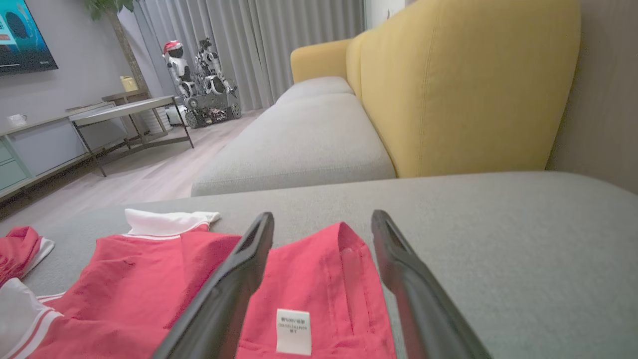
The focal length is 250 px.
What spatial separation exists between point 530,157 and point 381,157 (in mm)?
317

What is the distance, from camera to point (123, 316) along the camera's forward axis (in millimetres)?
238

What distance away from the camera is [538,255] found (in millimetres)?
239

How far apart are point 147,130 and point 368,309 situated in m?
3.451

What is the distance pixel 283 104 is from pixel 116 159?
200.4 cm

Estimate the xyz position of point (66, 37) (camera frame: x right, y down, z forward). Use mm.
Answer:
(-2465, -1588, 2219)

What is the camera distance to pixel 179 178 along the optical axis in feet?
5.386

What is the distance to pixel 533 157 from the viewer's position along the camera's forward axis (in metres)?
0.511

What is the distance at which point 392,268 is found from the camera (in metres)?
0.082

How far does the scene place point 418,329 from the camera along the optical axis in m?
0.062

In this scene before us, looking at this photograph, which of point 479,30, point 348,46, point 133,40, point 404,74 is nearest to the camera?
point 479,30

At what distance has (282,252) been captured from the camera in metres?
0.260

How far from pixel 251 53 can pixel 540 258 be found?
3.919 m

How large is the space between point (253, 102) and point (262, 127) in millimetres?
3057

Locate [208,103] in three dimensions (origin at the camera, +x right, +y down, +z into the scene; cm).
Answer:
(-143.7, -125.4, 316.5)

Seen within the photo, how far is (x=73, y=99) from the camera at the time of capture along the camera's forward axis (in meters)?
2.287

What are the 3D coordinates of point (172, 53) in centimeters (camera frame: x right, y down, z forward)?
(-189.0, -189.6, 309.5)

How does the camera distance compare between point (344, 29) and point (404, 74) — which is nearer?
point (404, 74)

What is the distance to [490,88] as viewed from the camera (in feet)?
1.461

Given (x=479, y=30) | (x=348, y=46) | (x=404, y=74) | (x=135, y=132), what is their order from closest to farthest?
1. (x=479, y=30)
2. (x=404, y=74)
3. (x=348, y=46)
4. (x=135, y=132)

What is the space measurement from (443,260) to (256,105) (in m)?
3.892

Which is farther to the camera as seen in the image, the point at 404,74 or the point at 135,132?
the point at 135,132
